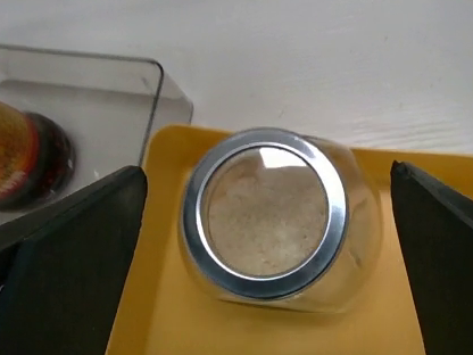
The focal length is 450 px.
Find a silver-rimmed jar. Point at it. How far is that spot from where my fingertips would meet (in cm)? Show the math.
Where the fingertips would meet: pixel (267, 174), depth ≈ 14.9 cm
Silver-rimmed jar: pixel (282, 220), depth ≈ 17.8 cm
Forward = object depth - fingertip depth = 17.8 - 14.9 = 2.9 cm
Right of the fingertips ≈ 0.5 cm
Down from the fingertips ≈ 2.2 cm
Distance = sqrt(forward^2 + right^2 + down^2) = sqrt(2.9^2 + 0.5^2 + 2.2^2) = 3.7 cm
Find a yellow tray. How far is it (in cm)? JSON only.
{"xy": [175, 335], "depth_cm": 26.0}
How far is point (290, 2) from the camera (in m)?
0.327
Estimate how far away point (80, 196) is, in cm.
11.2
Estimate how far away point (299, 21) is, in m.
0.322
